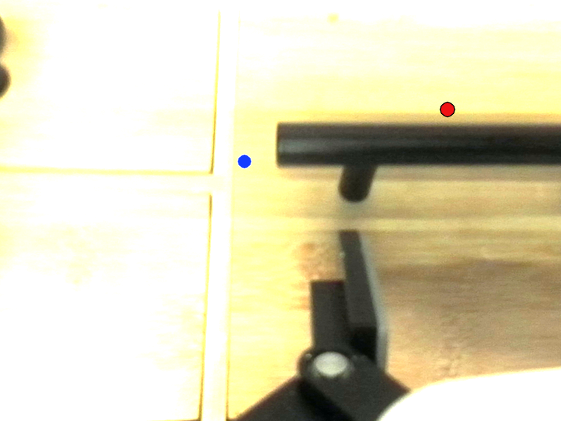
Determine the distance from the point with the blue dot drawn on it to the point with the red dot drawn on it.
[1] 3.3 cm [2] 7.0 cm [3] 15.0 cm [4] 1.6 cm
2
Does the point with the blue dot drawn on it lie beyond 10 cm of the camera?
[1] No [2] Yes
2
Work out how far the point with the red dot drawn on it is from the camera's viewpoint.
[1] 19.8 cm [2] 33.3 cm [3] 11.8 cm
1
